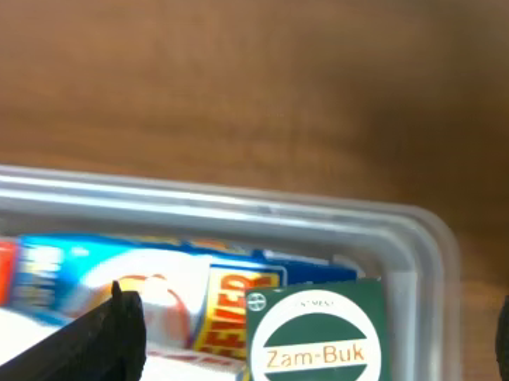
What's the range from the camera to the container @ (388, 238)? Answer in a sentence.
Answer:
The depth at the container is 0.202m.
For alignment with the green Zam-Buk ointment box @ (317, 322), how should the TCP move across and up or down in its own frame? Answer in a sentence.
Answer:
To center the green Zam-Buk ointment box @ (317, 322) on the tool axis, the gripper moves 0.002m to the left and 0.081m down.
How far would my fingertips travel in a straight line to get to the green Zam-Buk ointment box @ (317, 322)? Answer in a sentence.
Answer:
The green Zam-Buk ointment box lies roughly 0.120m from the fingertips.
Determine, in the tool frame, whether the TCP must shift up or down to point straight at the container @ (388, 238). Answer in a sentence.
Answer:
In the tool frame, pointing straight at the container @ (388, 238) requires the gripper to move down.
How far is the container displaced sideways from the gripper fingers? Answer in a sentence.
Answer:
The arm's lateral step to align the jaws with the container is 0.029m to the right.
